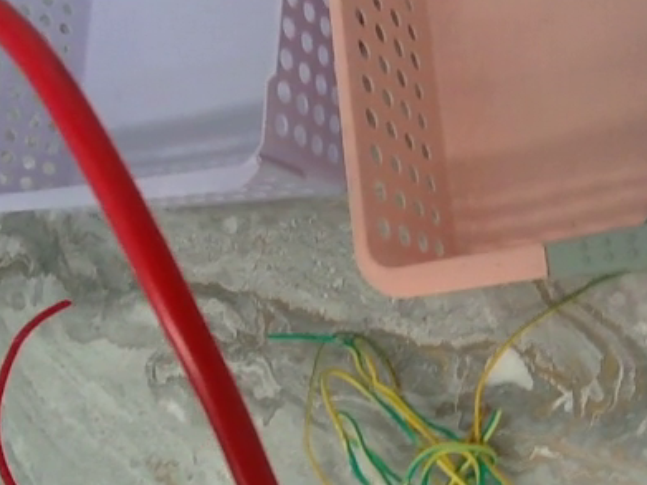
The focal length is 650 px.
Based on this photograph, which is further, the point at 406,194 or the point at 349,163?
the point at 406,194

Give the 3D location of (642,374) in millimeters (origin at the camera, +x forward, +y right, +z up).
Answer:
(252, 125, -52)

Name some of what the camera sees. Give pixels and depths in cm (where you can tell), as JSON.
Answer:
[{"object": "pink basket", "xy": [550, 67], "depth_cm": 29.0}, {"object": "red cable", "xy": [128, 214]}]

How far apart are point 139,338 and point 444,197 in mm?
219

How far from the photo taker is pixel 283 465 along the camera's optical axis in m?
0.33

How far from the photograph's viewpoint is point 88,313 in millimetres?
438

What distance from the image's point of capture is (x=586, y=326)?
26.6 centimetres

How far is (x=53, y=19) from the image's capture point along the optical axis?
0.46m

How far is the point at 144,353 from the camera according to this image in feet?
1.32

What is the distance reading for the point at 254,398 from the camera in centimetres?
35.0

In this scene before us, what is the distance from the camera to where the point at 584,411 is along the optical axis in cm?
26.1

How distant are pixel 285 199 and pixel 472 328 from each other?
0.418 ft

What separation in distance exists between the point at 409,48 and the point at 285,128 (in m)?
0.07

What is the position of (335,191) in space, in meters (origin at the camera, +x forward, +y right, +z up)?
(0.334, 0.006, 0.026)

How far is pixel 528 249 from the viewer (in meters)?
0.20

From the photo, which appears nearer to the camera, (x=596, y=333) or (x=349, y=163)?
(x=349, y=163)

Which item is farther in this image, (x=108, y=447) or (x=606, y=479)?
(x=108, y=447)

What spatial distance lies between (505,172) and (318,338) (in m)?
0.12
